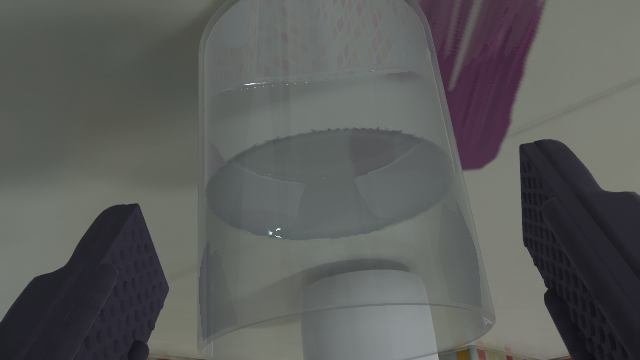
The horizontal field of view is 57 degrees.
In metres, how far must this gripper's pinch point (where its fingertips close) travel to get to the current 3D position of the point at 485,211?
0.17

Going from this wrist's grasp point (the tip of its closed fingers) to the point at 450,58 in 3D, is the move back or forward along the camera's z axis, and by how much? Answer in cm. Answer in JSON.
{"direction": "forward", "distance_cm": 3.7}

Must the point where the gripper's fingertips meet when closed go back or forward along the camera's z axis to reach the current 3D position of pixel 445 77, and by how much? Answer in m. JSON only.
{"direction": "forward", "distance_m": 0.045}

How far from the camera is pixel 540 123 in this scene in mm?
232

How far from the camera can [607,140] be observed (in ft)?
0.82

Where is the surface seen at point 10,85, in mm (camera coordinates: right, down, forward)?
(-95, -29, 182)

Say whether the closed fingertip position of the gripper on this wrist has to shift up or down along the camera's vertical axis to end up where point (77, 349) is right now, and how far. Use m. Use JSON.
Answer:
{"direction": "down", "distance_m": 0.020}

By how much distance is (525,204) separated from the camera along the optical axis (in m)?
0.14

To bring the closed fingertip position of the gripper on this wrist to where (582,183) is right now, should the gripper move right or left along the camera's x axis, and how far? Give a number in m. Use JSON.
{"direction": "right", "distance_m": 0.050}

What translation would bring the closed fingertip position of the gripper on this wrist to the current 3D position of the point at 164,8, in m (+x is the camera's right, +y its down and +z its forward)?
(-0.045, -0.057, 0.007)

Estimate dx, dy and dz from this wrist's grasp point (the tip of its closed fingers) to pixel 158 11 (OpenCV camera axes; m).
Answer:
(-0.047, -0.056, 0.007)

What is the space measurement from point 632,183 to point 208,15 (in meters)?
0.23

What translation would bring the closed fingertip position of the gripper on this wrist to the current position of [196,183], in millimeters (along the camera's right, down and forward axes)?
(-55, -9, 97)

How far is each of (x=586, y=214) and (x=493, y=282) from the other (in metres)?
0.33

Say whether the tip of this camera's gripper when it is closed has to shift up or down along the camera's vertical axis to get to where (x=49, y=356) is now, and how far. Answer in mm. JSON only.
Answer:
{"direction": "down", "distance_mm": 20}

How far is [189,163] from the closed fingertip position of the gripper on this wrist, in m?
0.10

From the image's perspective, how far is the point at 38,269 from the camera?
322mm

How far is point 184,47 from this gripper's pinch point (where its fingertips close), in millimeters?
69

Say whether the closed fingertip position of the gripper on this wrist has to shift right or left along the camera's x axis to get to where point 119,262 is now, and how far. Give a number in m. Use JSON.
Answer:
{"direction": "left", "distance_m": 0.049}

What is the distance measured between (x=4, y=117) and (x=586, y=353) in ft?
0.60
